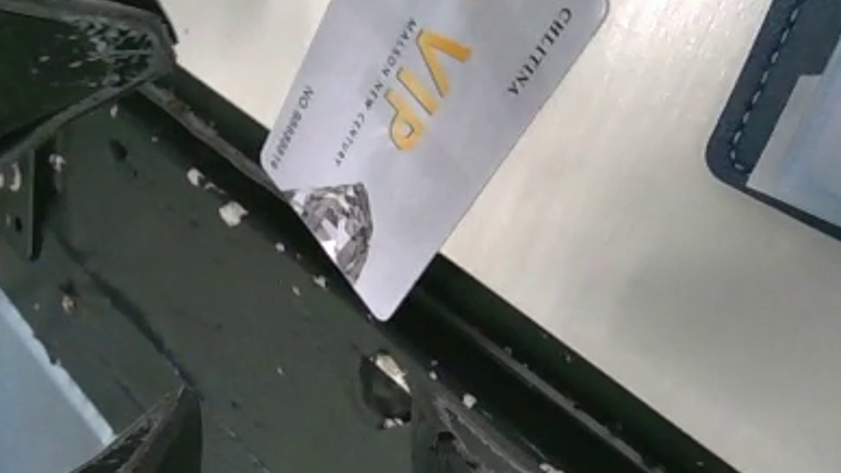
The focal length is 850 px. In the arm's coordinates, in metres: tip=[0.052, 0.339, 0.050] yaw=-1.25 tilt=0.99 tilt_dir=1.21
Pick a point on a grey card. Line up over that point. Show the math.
Grey card: at (460, 16)
Going straight down, the gripper lands at: (470, 351)
Gap right in the image ≈ -0.004 m
Gap up in the image ≈ 0.065 m
Image right, in the arm's axes = (cos(yaw), sin(yaw)) = (cos(-1.25), sin(-1.25)) = (0.315, -0.949)
Image up, in the arm's axes = (-sin(yaw), cos(yaw)) = (0.949, 0.315)
Move = gap right · image right + gap up · image up = -0.004 · (0.315, -0.949) + 0.065 · (0.949, 0.315) = (0.060, 0.024) m
Goal = tip + move = (0.052, 0.339) + (0.060, 0.024) = (0.112, 0.363) m
Length of the move = √(0.060² + 0.024²) = 0.065 m
Lined up already (within 0.02 m)? 0.065 ≥ 0.02, so no
